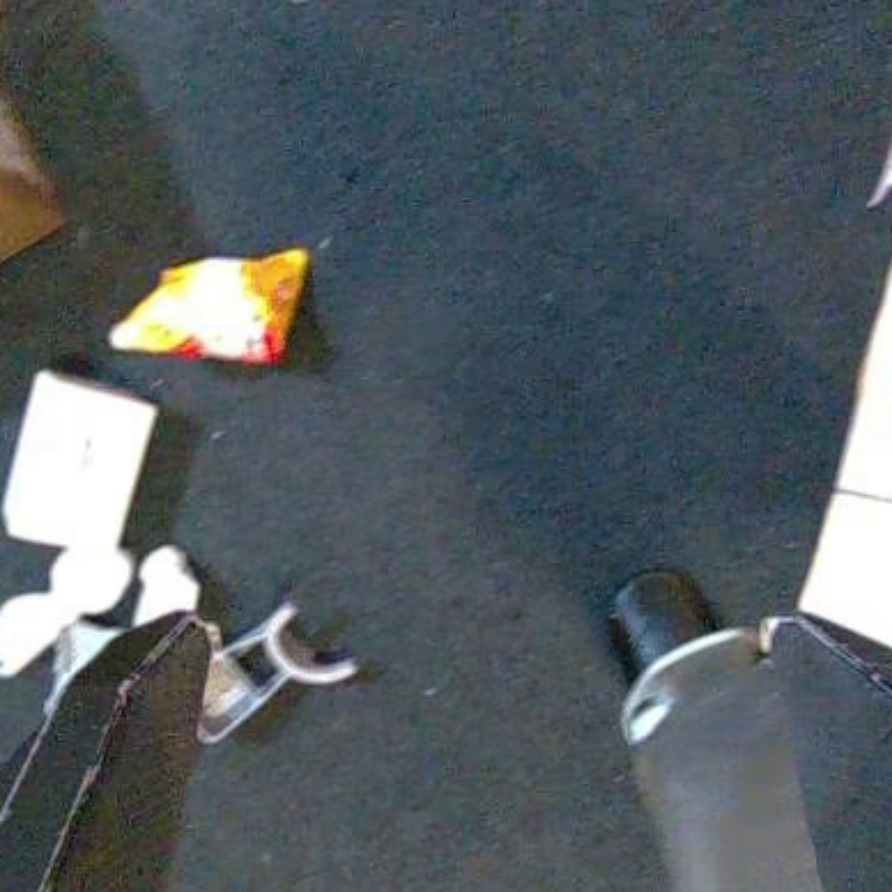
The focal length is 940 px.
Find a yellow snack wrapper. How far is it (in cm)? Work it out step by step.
Location: (228, 309)
Edge pixels: (136, 305), (295, 305)
Size in the image = 295 - 136 = 159 px
True size ≈ 10.0 cm
Distance = focal length × true size / size in the image = 940 × 10.0 / 159 = 59.1 cm
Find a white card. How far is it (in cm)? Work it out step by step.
Location: (86, 433)
Edge pixels: (55, 546), (98, 384)
Size in the image = √((98 - 55)² + (546 - 384)²) = 168 px
True size ≈ 10.8 cm
Distance = focal length × true size / size in the image = 940 × 10.8 / 168 = 60.4 cm
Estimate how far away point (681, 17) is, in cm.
57.5
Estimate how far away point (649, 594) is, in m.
0.61
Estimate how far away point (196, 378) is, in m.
0.64
